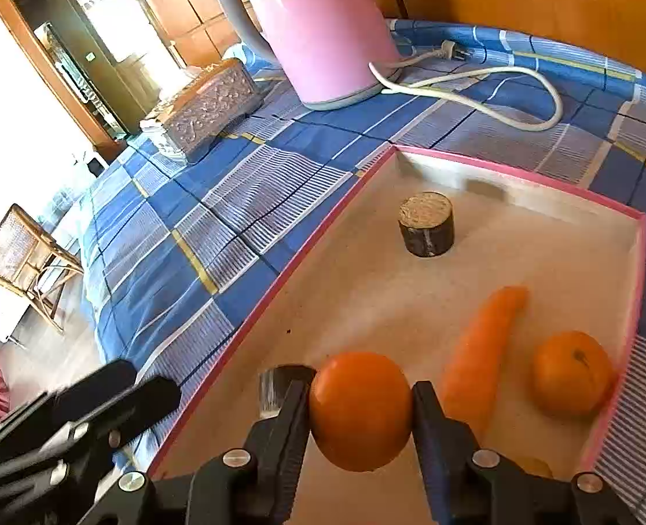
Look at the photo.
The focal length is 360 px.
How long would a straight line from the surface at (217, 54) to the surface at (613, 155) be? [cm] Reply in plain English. Measured in 3D, the distance from the surface at (217, 54) to the surface at (613, 155) is 114.1 centimeters.
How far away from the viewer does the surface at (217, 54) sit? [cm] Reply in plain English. The surface at (217, 54) sits 99.1 centimeters from the camera.
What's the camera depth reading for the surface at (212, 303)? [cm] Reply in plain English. The camera is separated from the surface at (212, 303) by 27.4 centimeters.
